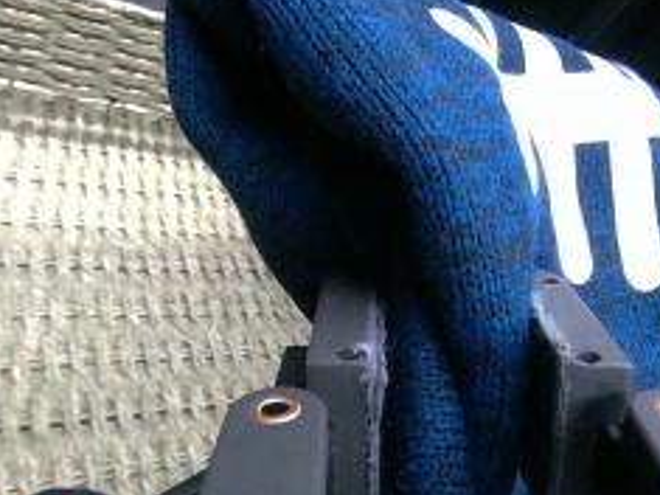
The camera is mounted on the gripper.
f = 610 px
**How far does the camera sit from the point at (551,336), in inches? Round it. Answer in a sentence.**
The depth of the point at (551,336) is 3 in.

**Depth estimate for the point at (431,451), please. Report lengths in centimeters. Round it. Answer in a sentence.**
The distance between the lens and the point at (431,451) is 8 cm.

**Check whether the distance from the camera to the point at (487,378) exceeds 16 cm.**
No

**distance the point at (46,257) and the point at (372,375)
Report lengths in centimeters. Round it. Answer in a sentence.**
The direct distance between the point at (46,257) and the point at (372,375) works out to 25 cm.

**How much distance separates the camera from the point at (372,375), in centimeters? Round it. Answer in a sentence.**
The z-distance from the camera to the point at (372,375) is 8 cm.

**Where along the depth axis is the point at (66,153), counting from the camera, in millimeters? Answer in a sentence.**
The distance from the camera to the point at (66,153) is 334 mm.

